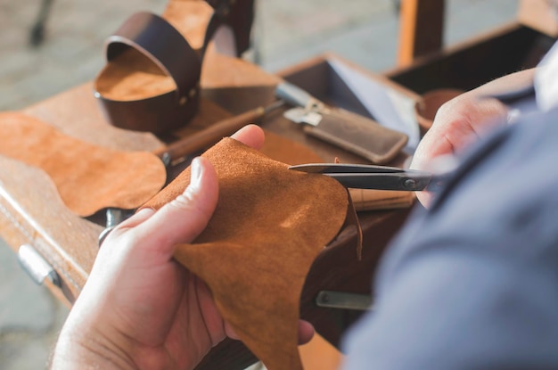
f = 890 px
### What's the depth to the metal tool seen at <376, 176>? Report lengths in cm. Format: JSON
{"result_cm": 63.5}

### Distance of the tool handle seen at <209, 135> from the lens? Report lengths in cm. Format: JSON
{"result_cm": 84.0}

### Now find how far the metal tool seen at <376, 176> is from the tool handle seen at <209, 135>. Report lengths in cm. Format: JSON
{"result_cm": 24.9}

